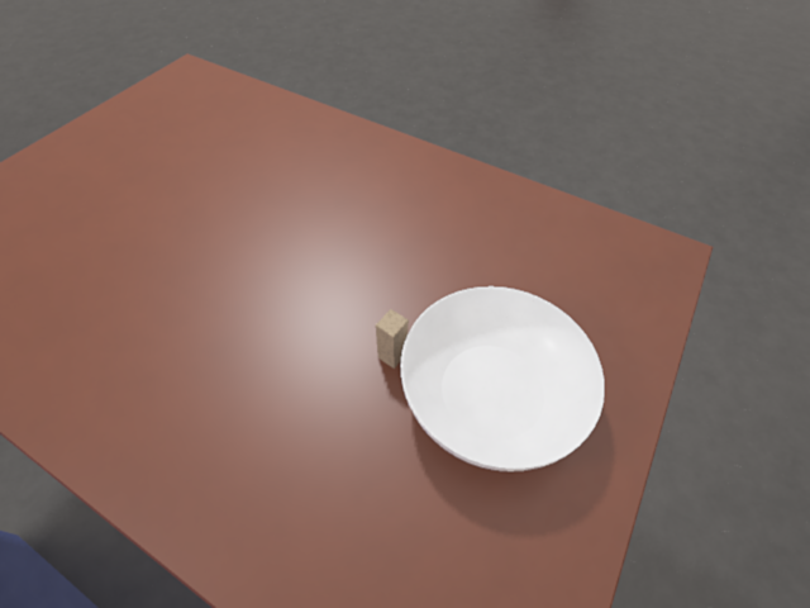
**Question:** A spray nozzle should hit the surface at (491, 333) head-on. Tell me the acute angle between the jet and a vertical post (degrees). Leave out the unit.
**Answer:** 32

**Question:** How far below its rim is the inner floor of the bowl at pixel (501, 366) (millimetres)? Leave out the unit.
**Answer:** 55

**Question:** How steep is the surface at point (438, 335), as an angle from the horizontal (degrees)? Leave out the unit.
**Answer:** 43

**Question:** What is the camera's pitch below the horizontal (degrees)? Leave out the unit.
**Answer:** 55

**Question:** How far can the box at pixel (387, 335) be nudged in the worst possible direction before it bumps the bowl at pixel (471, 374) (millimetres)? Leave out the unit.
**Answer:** 5

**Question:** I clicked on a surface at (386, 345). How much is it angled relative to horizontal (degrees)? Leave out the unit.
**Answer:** 90

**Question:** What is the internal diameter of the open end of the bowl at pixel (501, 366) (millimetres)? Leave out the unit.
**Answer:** 200

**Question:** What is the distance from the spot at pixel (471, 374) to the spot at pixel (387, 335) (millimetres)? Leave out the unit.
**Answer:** 113

